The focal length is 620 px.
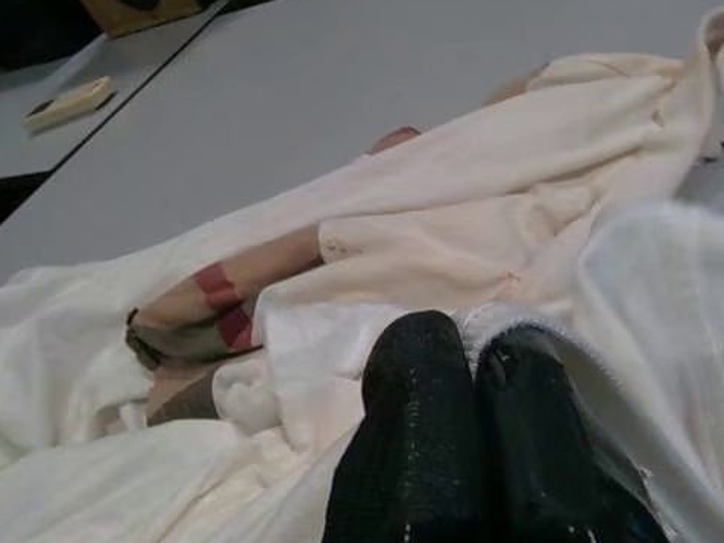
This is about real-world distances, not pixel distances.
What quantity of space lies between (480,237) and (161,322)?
0.172 m

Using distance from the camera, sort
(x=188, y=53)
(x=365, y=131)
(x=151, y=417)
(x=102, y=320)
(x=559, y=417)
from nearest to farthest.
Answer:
(x=559, y=417)
(x=151, y=417)
(x=102, y=320)
(x=365, y=131)
(x=188, y=53)

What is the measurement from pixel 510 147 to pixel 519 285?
10.0 centimetres

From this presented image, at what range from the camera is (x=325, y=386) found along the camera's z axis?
25.7 centimetres

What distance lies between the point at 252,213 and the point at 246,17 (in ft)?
1.683

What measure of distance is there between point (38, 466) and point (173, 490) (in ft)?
0.279

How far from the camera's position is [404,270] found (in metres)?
0.292

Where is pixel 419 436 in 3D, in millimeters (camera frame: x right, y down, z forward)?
(6, 17, 64)

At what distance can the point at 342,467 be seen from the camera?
0.070m

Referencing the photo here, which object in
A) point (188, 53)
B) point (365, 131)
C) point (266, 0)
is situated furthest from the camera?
point (266, 0)

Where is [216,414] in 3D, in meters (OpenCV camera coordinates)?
(-0.068, 0.068, 0.294)

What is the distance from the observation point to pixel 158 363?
1.111 feet

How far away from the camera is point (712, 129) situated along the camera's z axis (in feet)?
0.960

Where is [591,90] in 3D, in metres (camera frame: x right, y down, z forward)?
(0.128, -0.101, 0.338)

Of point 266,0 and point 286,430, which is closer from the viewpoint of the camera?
point 286,430

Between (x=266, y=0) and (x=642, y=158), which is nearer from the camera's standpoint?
(x=642, y=158)

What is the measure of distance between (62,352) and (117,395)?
0.216 feet

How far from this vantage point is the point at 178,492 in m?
0.254

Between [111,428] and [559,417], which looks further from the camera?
[111,428]

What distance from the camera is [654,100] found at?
318 mm

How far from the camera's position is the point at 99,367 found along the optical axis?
360 millimetres

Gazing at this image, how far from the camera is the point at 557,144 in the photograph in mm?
320

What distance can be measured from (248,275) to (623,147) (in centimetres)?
20.4
